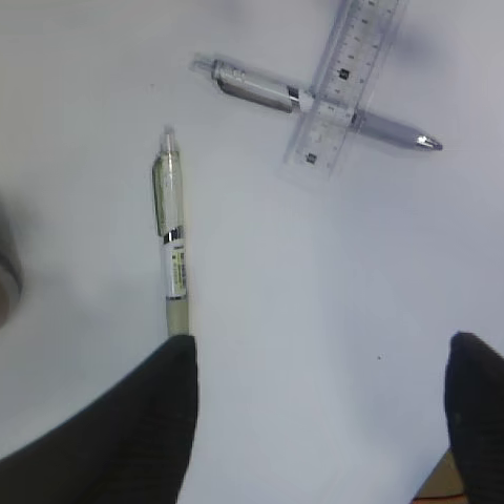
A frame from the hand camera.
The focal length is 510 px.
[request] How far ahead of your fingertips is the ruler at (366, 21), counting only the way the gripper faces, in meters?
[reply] 0.209 meters
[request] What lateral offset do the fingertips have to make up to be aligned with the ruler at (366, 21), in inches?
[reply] 1.0 inches right
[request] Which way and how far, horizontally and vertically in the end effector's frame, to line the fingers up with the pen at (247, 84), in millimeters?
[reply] 40 millimeters left, then 47 millimeters up
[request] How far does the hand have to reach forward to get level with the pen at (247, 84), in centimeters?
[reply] 20.0 centimeters
